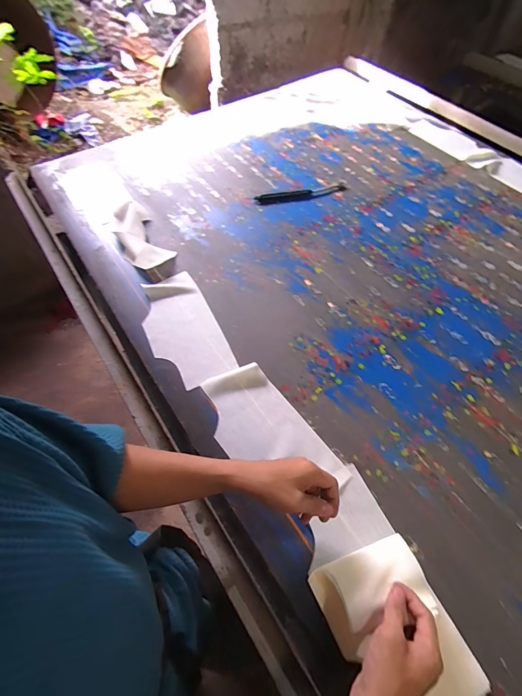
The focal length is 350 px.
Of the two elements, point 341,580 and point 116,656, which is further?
point 341,580

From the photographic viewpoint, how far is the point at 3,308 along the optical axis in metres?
1.697

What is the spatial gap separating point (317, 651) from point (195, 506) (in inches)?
9.46

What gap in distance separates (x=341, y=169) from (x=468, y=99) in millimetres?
1216

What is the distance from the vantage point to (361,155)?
1033 millimetres

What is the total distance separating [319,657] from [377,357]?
45.6 centimetres

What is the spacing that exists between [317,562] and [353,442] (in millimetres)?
183

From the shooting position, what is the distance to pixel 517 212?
89.5 cm

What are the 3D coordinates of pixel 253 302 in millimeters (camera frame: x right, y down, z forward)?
(-16, -96, 724)

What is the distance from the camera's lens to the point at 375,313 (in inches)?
28.11

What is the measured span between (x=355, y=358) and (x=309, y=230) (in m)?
0.374

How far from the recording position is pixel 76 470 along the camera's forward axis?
12.95 inches

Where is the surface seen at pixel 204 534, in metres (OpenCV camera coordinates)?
(-0.083, 0.272, 0.506)

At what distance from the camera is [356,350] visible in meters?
0.668

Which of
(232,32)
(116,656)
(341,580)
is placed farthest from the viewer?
(232,32)

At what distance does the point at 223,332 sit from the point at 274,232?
31.2 cm

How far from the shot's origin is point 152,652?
36.7cm

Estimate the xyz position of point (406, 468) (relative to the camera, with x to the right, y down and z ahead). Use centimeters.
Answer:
(22.9, 19.0, 54.6)

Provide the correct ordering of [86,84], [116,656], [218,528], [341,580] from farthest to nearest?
[86,84] > [218,528] > [341,580] > [116,656]

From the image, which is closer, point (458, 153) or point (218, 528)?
point (218, 528)

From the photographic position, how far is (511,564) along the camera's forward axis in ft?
1.565

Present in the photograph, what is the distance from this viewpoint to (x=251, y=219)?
86.7cm

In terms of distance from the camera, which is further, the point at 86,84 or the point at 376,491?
the point at 86,84
